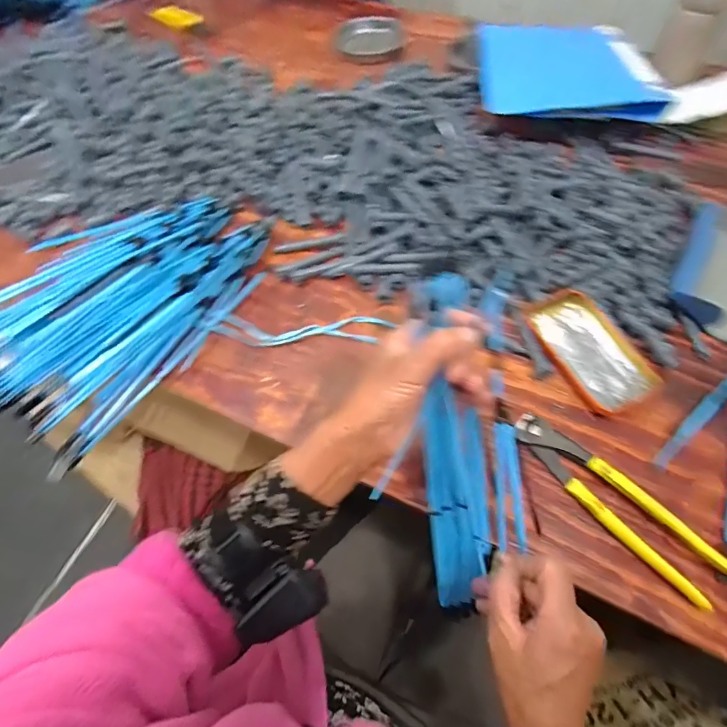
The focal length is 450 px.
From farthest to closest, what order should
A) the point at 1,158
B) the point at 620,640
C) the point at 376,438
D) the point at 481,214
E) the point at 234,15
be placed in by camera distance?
the point at 234,15 > the point at 620,640 > the point at 1,158 > the point at 481,214 > the point at 376,438

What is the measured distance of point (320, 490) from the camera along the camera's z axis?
0.345 meters

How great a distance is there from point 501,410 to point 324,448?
0.139m

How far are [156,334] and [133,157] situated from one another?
33.0 cm

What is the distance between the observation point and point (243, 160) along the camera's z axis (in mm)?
663

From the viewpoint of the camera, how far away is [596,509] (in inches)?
16.41

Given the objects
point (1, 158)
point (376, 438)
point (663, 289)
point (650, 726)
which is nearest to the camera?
point (376, 438)

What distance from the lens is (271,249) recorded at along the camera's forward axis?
596 millimetres

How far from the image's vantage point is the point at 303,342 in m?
0.531

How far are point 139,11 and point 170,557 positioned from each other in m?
1.276

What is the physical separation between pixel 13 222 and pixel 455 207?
2.045 ft

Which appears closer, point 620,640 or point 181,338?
point 181,338

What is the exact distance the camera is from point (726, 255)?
1.964ft

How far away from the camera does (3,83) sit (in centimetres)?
76.4

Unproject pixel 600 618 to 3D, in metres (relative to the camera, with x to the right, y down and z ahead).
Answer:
(0.450, 0.483, 0.862)

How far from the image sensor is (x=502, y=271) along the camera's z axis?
0.537 m

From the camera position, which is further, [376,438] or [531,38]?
[531,38]

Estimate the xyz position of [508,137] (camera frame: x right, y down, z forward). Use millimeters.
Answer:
(226, -350, 704)

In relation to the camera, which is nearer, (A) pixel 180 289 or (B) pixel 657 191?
(A) pixel 180 289

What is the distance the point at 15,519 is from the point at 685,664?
1650 mm

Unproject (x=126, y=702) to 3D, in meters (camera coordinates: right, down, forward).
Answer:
(-0.117, 0.168, 0.225)

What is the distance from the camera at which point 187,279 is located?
0.535m
